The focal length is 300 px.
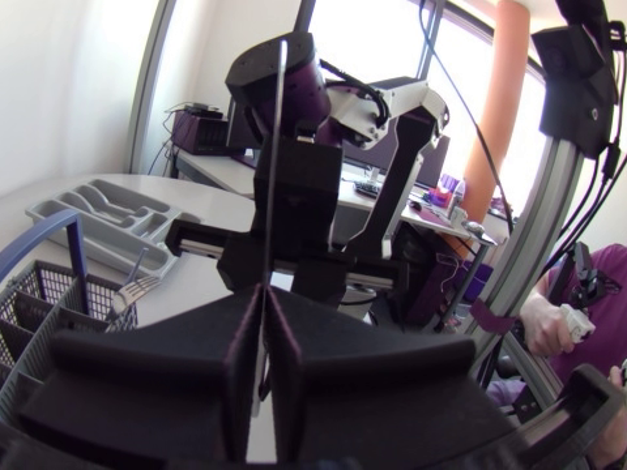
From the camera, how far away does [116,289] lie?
0.963ft

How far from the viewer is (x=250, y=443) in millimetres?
289

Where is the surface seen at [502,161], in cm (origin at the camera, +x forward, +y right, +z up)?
(201.7, 157.2, 55.0)

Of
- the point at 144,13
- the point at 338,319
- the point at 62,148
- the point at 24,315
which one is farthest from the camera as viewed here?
the point at 144,13

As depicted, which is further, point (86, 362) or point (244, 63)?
point (244, 63)

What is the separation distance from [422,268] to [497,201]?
5.588 ft

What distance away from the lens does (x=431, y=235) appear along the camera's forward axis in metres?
2.010

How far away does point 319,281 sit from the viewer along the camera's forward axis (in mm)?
173

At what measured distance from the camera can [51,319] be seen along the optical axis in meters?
0.207

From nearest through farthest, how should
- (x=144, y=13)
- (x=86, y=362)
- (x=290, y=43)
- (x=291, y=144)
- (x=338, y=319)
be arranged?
(x=86, y=362)
(x=338, y=319)
(x=291, y=144)
(x=290, y=43)
(x=144, y=13)

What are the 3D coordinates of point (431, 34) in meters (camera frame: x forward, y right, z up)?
(2.032, 1.135, 1.703)

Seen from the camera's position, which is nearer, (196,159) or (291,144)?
(291,144)

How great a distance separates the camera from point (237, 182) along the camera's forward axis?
1184 millimetres

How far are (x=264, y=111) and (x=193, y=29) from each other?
1.983m

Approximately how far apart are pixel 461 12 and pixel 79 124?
3.070m

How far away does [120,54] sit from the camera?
84.9 cm

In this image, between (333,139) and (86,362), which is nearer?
(86,362)

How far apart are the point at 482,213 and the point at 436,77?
1275 mm

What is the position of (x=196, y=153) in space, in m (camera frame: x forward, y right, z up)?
(1.359, -0.578, 0.409)

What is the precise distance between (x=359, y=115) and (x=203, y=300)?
1.350 ft

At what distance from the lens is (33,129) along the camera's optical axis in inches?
20.97

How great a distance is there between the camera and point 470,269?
1793 millimetres

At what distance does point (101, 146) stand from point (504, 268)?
1351 mm
